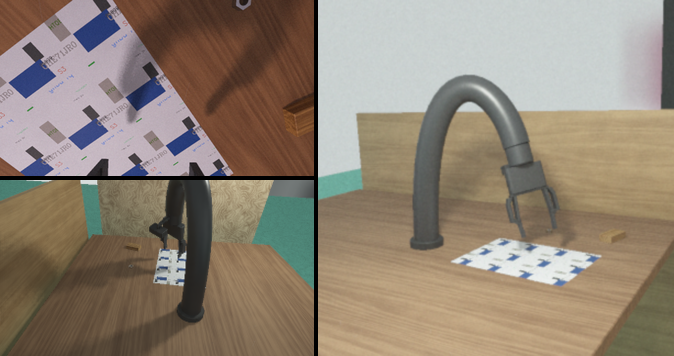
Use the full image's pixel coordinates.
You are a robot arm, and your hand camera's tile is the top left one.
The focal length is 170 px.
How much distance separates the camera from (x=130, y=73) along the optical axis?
0.187 m

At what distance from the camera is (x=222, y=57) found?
0.645ft

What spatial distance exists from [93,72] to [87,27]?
46 mm

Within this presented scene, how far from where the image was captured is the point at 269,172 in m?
0.260

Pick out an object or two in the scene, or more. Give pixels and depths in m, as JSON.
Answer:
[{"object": "nut", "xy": [238, 7], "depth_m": 0.174}, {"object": "block", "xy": [300, 116], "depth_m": 0.213}]

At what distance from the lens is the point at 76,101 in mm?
189

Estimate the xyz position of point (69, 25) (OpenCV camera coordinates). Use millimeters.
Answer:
(-85, -62, 166)

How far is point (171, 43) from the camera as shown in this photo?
0.604 ft

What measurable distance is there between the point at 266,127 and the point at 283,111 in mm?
31

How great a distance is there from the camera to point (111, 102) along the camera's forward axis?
19.4 cm

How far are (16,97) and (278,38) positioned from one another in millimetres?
300

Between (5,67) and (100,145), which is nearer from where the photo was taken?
(5,67)

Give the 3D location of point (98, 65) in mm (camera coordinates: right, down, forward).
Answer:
(-62, -24, 181)

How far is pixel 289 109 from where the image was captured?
0.221m

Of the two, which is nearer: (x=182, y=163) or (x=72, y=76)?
(x=72, y=76)

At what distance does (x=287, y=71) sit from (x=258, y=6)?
3.58 inches

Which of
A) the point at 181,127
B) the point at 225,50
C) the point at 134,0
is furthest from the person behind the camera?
the point at 181,127

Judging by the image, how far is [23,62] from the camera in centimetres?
17.0
